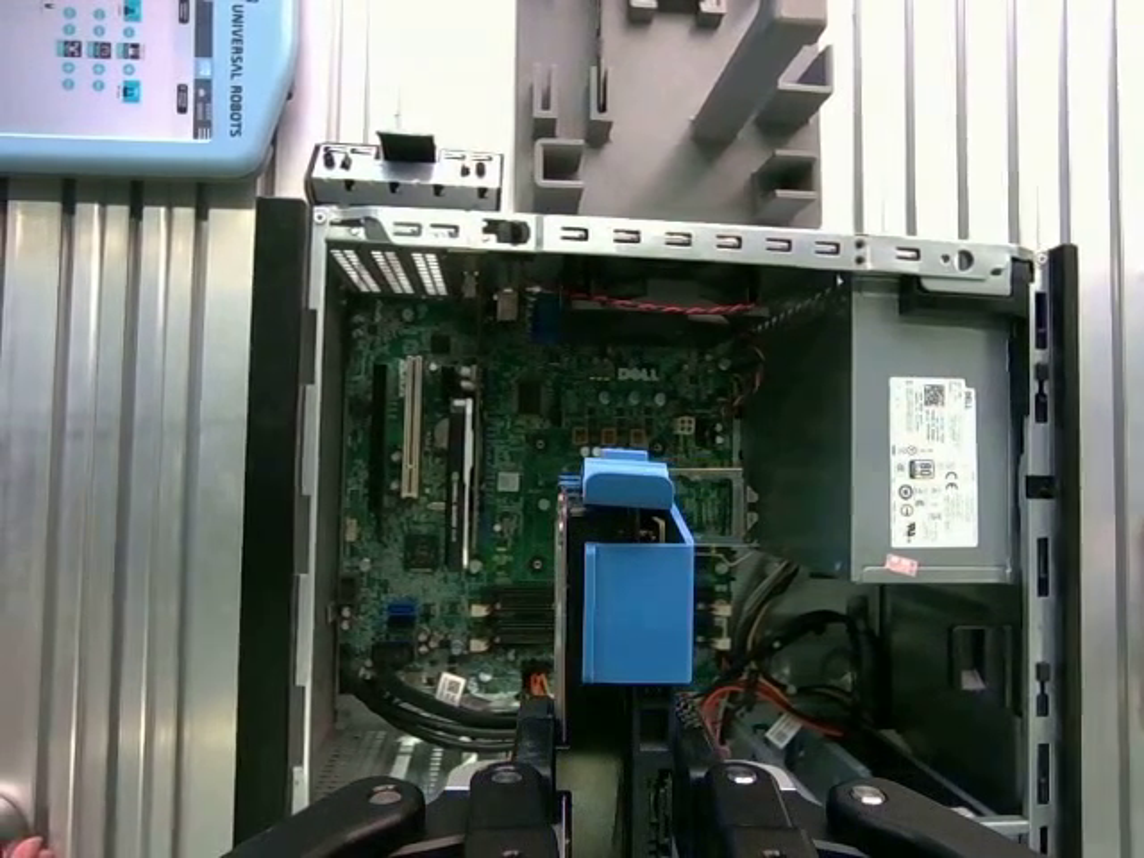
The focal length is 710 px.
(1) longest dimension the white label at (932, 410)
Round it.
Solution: 3 in
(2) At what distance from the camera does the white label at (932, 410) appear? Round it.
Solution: 13 in
